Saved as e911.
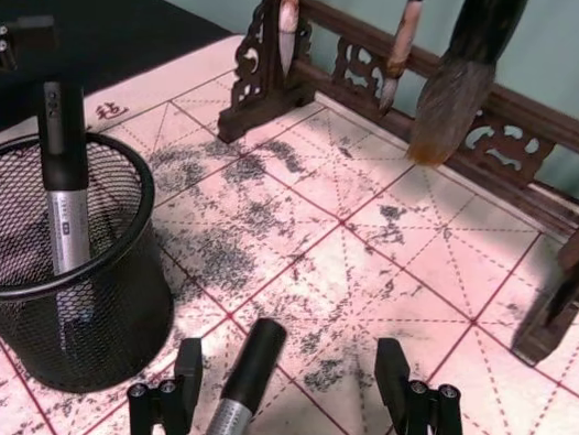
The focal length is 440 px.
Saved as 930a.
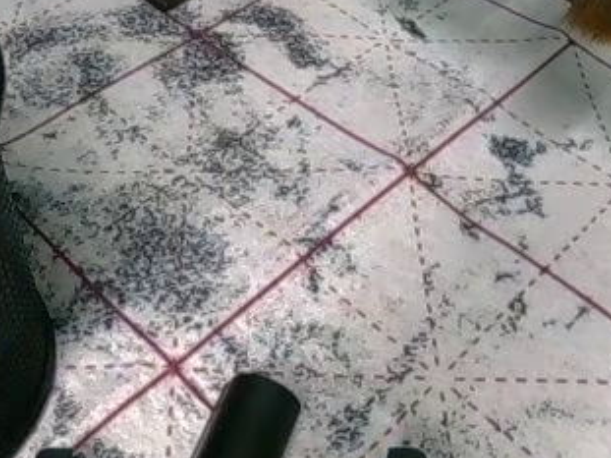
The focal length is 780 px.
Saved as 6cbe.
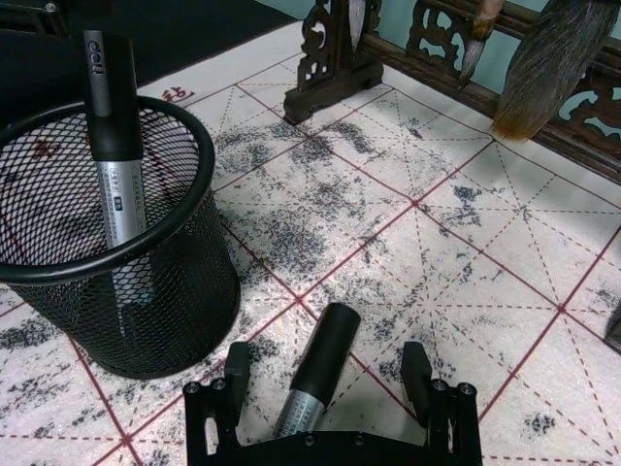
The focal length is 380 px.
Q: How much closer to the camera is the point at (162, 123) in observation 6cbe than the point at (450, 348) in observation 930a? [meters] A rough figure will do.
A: 0.05 meters
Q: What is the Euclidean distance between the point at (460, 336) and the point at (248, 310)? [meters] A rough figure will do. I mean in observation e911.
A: About 0.12 meters
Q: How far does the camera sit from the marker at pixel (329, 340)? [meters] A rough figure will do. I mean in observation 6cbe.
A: About 0.17 meters
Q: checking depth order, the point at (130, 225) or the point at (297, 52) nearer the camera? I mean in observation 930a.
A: The point at (130, 225)
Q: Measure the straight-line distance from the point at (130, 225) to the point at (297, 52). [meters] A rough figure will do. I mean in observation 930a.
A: About 0.10 meters
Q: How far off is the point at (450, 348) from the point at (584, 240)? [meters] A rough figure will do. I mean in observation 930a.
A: About 0.06 meters
